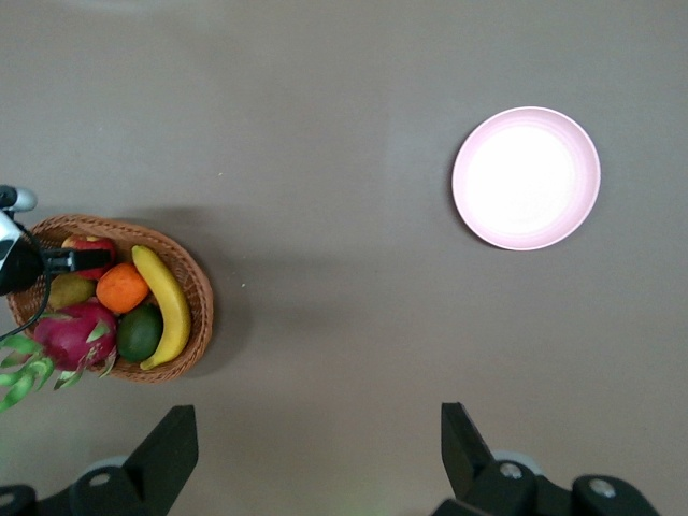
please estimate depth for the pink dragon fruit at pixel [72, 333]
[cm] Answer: 60.4 cm
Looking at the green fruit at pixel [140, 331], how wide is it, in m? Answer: 0.065 m
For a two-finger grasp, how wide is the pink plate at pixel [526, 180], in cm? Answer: 20.1 cm
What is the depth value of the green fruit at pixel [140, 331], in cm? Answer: 63.0 cm
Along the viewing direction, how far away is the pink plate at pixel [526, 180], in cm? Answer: 58.9 cm
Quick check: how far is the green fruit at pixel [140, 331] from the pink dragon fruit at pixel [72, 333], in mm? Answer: 91 mm
